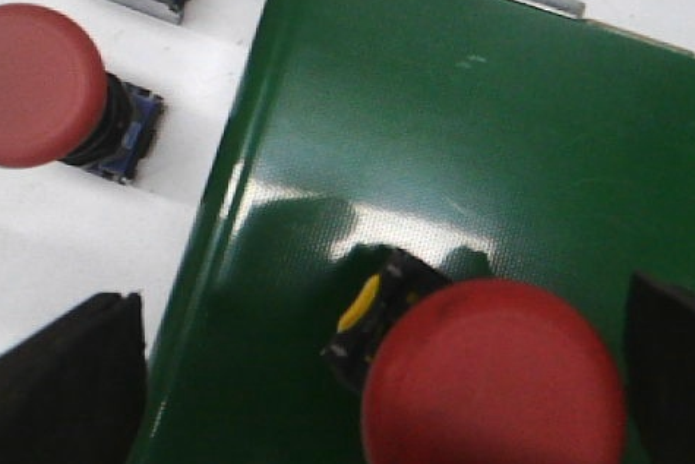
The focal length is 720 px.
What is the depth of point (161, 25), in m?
0.242
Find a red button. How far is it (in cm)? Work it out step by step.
Position in the image: (495, 416)
Opposite edges: (363, 417), (625, 417)
Size in pixels = 625 - 363 = 262 px
Physical size ~ 3.8 cm
Depth = focal length * physical size / size in pixels = 720 * 3.8 / 262 = 10.4 cm
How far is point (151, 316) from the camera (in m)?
0.234
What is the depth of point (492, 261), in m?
0.179
